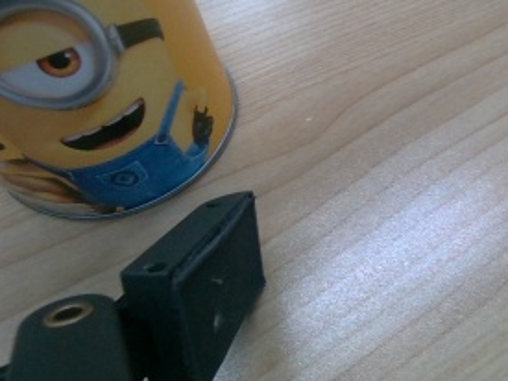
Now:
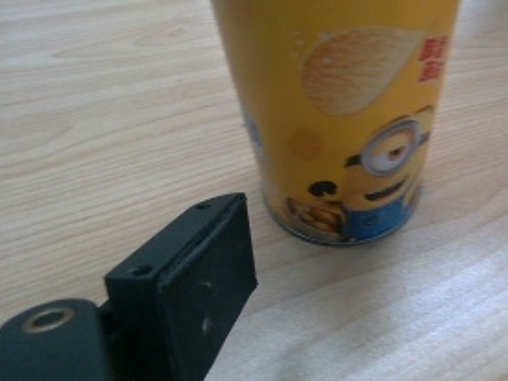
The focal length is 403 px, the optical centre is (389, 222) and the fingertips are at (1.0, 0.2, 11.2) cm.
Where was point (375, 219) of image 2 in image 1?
[132, 175]
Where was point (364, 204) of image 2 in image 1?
[82, 156]
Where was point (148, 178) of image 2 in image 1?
out of view
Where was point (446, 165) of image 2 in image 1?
[277, 80]
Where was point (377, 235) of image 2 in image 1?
[160, 197]
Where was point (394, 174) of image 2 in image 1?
[97, 102]
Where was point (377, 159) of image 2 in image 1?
[18, 77]
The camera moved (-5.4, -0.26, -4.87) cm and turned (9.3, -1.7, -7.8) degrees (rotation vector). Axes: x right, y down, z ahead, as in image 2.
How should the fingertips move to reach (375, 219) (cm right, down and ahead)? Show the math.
In image 1: (132, 175)
Lens distortion: small
Corrected for the turn = (132, 175) rotated by (-9.3, 1.7, 7.8) degrees = (156, 208)
Disparity in x = 156 - 375 = -219 px
Pixels from centre = 156 - 389 = -233 px
Depth = (focal length · move right - pixels from centre · move ahead) / disparity = (403 · (-5.4) - (-233) · (-4.87)) / (-219) = (-2176.2 - 1134.71) / (-219) = -3310.91 / (-219) = 15.1 cm
Right of the camera = (x - centre x) · depth / focal length = (375 - 389) · 15.1 / 403 = -0.5 cm
Down from the camera = (y - centre y) · depth / focal length = (219 - 222) · 15.1 / 403 = -0.1 cm
From the fingertips = (right, down, depth) - fingertips = (-0.5, -0.1, 15.1) - (1.0, 0.2, 11.2) = (-1.5, -0.3, 3.9) cm
Between the fingers? no
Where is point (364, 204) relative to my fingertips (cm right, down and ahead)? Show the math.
In image 1: (82, 156)
Lens distortion: small
Corrected for the turn = (82, 156) rotated by (-9.3, 1.7, 7.8) degrees = (113, 184)
Disparity in x = 113 - 364 = -251 px
Pixels from centre = 113 - 389 = -276 px
Depth = (focal length · move right - pixels from centre · move ahead) / disparity = (403 · (-5.4) - (-276) · (-4.87)) / (-251) = (-2176.2 - 1344.12) / (-251) = -3520.32 / (-251) = 14.0 cm
Right of the camera = (x - centre x) · depth / focal length = (364 - 389) · 14.0 / 403 = -0.9 cm
Down from the camera = (y - centre y) · depth / focal length = (204 - 222) · 14.0 / 403 = -0.6 cm
From the fingertips = (right, down, depth) - fingertips = (-0.9, -0.6, 14.0) - (1.0, 0.2, 11.2) = (-1.9, -0.8, 2.8) cm
Between the fingers? no
